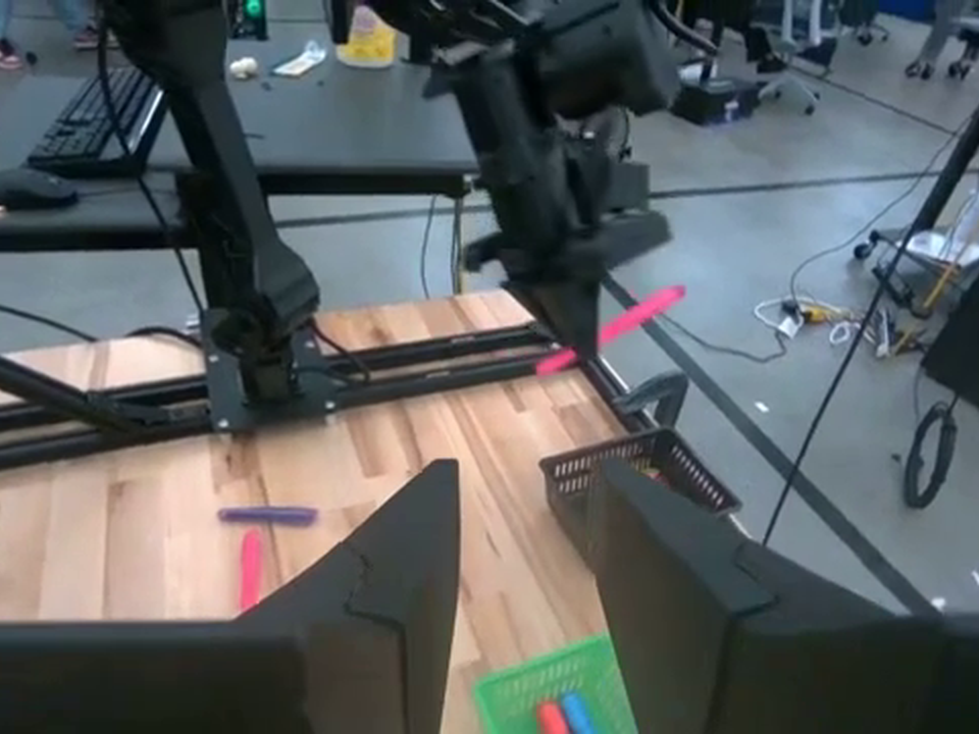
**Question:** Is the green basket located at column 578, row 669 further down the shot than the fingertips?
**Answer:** yes

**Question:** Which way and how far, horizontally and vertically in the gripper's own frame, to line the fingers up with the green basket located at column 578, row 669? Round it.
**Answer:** right 7 cm, down 32 cm

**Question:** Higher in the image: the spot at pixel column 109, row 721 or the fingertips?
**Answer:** the fingertips

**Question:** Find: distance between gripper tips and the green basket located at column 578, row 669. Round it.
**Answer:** 43 cm

